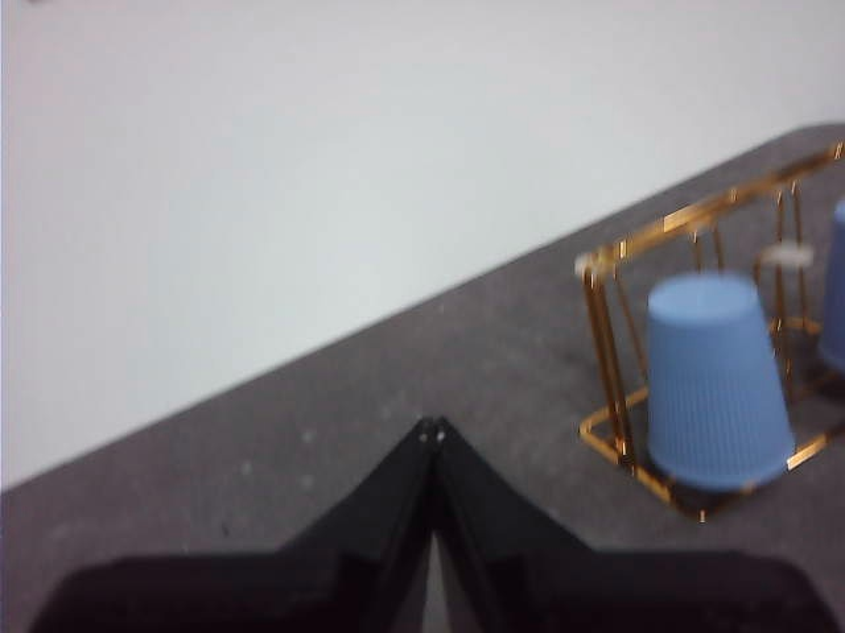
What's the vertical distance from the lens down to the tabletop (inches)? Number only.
12.8
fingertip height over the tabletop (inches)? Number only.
9.6
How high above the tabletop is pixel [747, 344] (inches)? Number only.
5.0
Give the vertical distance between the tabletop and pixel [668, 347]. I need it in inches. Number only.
5.1
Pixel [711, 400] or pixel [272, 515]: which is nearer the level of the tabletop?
pixel [272, 515]
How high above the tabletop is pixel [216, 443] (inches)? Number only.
0.0
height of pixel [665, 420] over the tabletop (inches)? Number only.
3.2
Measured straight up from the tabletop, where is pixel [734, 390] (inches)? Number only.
4.1
